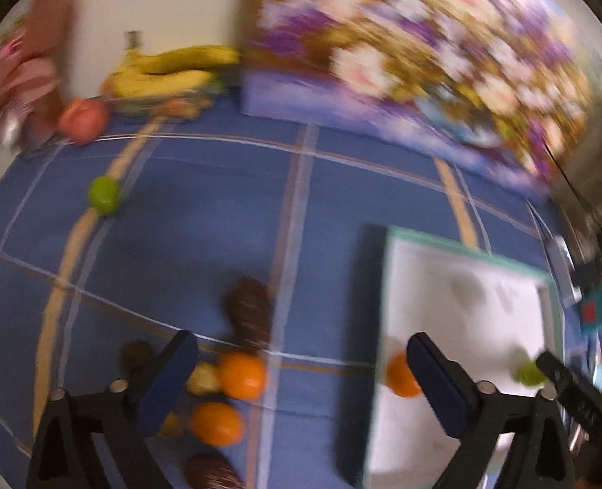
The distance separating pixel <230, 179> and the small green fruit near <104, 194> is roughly 145 mm.
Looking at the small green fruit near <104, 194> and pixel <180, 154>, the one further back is pixel <180, 154>.
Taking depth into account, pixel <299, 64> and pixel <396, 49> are 122 mm apart.
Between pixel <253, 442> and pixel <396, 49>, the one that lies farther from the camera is pixel <396, 49>.
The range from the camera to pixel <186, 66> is 259 mm.
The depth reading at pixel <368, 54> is 237 mm.
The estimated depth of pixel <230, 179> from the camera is 270 mm.
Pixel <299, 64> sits 258 mm from the camera.
